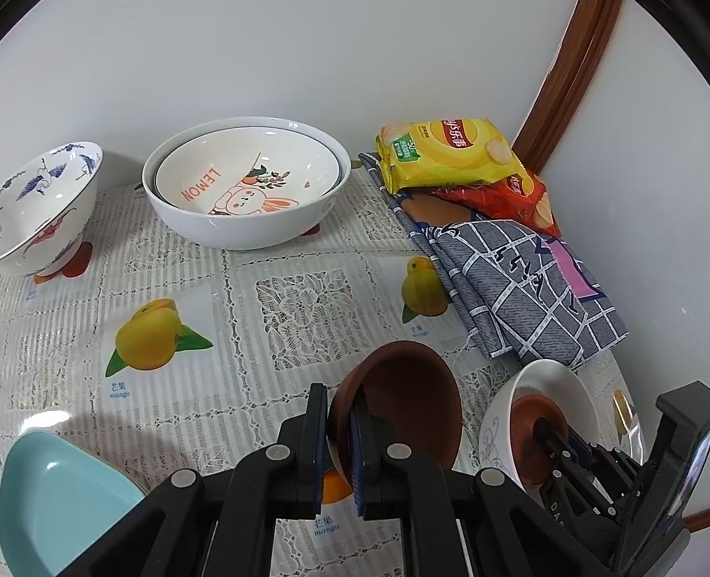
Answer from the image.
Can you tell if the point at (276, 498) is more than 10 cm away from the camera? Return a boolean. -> false
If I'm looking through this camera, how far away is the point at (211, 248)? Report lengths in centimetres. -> 26.0 cm, roughly.
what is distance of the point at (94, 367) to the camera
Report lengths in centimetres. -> It's 16.1 cm away.
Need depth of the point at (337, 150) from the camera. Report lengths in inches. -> 11.5 in, roughly.
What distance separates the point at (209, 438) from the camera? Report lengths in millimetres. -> Its depth is about 165 mm.
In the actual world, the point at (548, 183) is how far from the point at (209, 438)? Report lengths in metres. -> Approximately 0.681 m.
